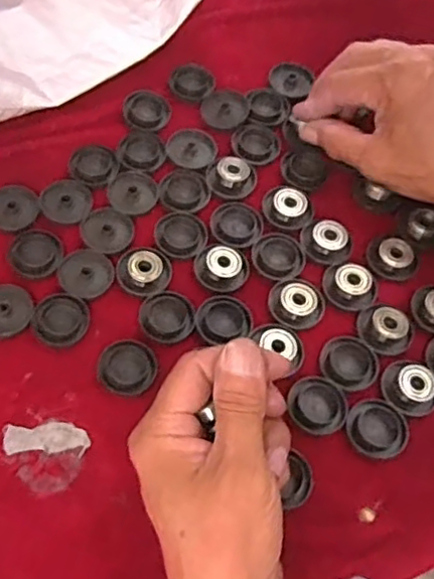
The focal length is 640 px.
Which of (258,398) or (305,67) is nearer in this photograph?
(258,398)

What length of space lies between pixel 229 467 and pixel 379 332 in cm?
15.9

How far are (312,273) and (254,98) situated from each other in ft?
0.481

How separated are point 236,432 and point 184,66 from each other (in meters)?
0.302

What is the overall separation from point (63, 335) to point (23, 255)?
6.1 cm

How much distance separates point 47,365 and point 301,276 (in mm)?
165

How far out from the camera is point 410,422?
380 millimetres

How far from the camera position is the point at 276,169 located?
1.483ft

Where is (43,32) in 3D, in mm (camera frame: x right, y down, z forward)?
(-121, -177, 443)

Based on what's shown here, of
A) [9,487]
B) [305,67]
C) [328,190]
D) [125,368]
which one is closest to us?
[9,487]

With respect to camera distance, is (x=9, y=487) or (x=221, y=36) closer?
(x=9, y=487)

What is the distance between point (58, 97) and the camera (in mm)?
427

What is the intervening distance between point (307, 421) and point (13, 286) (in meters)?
0.189

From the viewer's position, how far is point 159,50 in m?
0.472

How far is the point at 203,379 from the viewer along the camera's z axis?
30.5cm

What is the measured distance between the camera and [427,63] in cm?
39.0

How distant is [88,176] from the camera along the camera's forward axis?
42.0cm

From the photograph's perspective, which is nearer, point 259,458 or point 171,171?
point 259,458

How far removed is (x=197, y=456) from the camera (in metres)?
0.286

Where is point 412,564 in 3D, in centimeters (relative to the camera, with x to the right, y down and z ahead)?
(10.0, 14.3, 33.9)

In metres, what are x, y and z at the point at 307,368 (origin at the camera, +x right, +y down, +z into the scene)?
(0.051, 0.046, 0.381)

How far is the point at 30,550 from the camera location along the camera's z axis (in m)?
0.310

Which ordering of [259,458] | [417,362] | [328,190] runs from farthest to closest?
1. [328,190]
2. [417,362]
3. [259,458]
